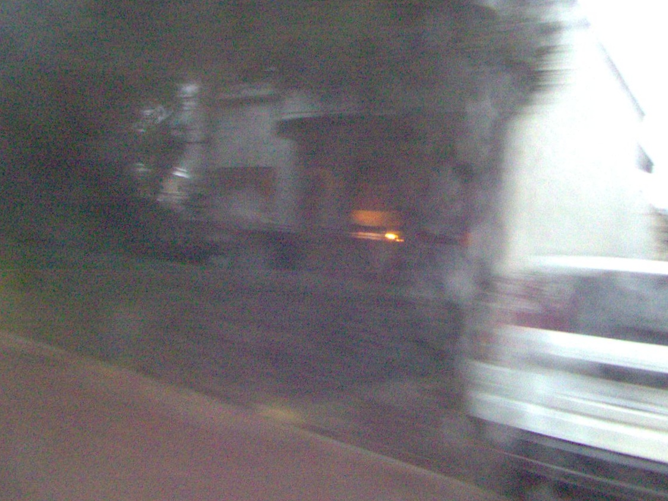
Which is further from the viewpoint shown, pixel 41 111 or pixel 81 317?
pixel 81 317

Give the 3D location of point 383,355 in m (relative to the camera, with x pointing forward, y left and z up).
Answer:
(6.63, -0.57, -1.15)

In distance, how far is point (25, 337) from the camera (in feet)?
25.8

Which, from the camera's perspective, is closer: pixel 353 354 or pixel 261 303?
pixel 261 303

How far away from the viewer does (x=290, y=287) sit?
17.4 feet

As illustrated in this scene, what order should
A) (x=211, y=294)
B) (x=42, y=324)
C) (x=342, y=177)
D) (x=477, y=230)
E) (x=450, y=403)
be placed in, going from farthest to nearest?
(x=342, y=177)
(x=477, y=230)
(x=42, y=324)
(x=450, y=403)
(x=211, y=294)

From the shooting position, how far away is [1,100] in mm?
6633

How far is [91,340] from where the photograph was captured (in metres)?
7.01

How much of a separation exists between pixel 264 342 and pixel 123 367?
1.99 metres

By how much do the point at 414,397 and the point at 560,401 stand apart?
3.99 m

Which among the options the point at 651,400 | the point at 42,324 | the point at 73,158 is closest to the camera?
the point at 651,400

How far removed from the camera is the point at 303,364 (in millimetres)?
5522

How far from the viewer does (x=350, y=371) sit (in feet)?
19.7

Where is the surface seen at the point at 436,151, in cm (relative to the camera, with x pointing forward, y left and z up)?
(520, -92, 84)

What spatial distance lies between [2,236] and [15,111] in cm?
263

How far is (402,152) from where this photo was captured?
4992 millimetres

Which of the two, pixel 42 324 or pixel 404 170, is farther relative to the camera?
pixel 42 324

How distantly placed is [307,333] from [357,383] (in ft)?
3.30

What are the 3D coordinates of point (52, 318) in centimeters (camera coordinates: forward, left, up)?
(761, 343, -82)

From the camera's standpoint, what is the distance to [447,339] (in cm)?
793

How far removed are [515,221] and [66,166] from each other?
638cm

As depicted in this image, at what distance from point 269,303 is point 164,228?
2913 mm

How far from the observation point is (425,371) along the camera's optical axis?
737cm
